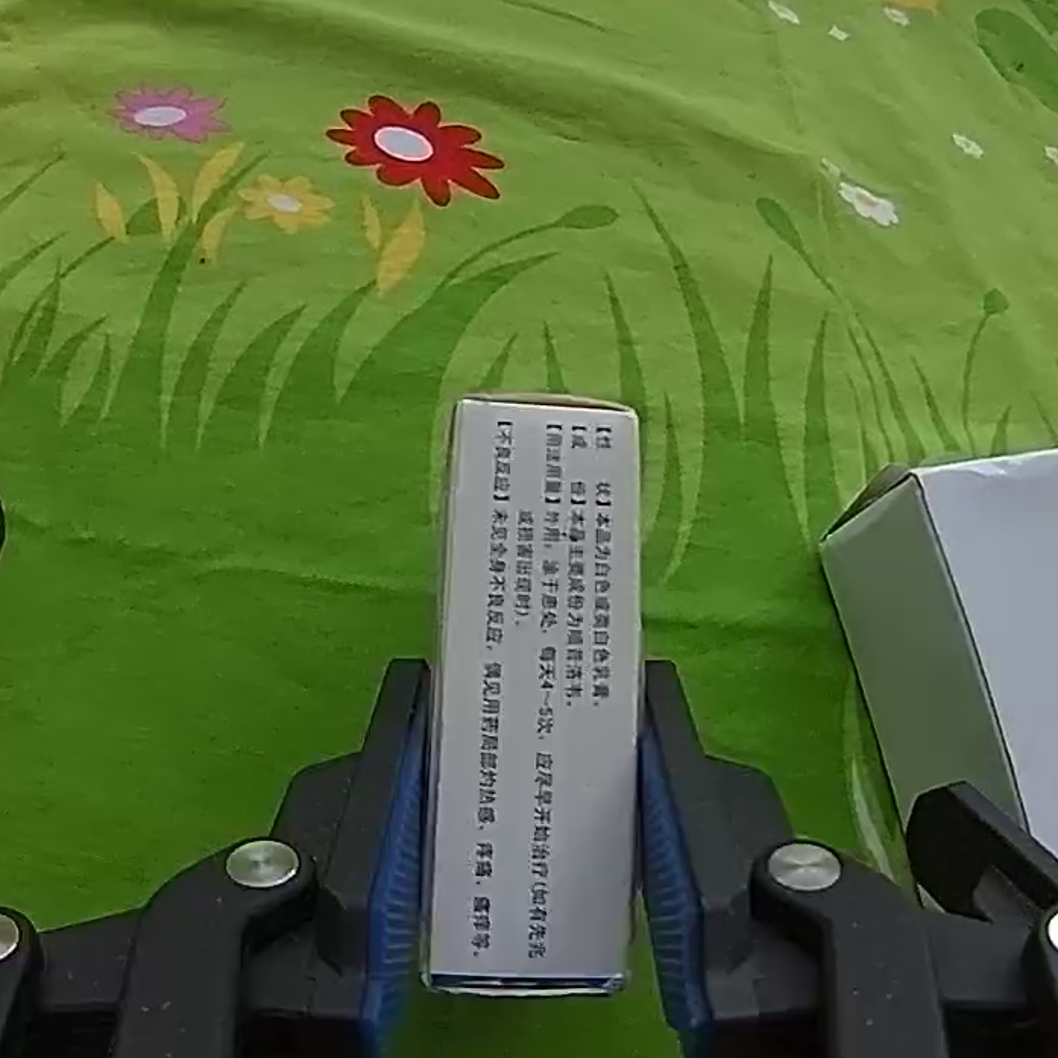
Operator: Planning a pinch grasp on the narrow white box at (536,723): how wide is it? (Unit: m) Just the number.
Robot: 0.024
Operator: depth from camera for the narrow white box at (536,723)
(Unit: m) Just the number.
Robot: 0.104
